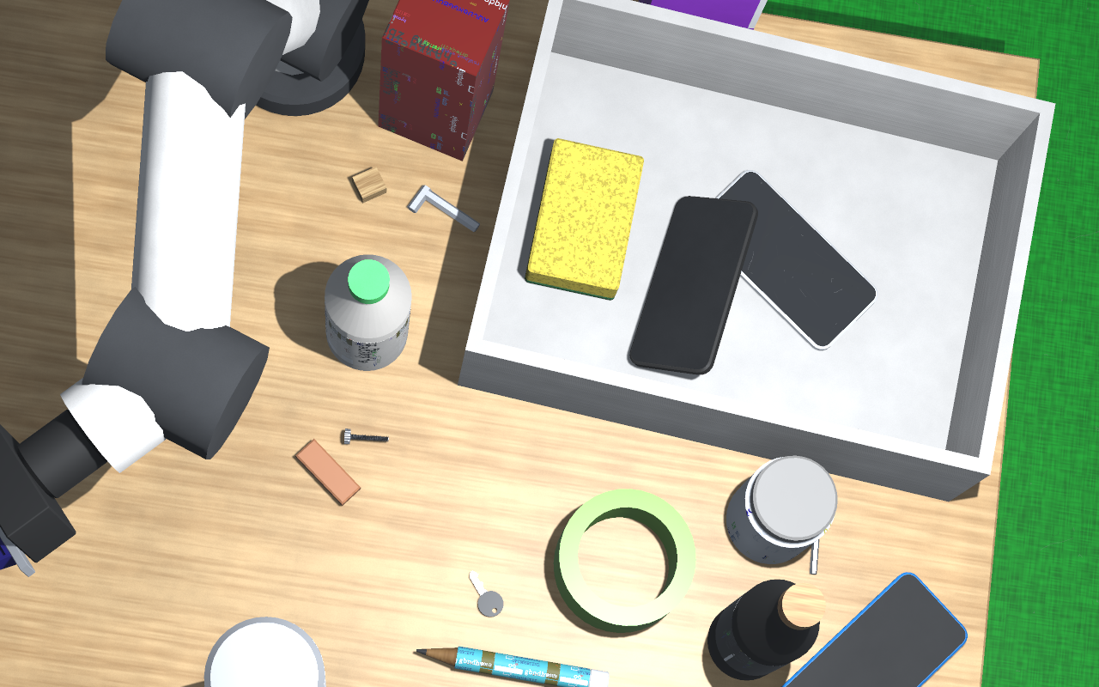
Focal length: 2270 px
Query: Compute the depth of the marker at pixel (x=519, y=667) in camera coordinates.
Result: 1.72 m
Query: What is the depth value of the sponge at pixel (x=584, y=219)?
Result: 1.79 m
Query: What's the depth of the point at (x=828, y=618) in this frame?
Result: 1.77 m
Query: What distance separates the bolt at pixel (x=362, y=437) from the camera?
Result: 1.76 m
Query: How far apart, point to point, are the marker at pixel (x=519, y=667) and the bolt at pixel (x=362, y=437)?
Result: 0.22 m
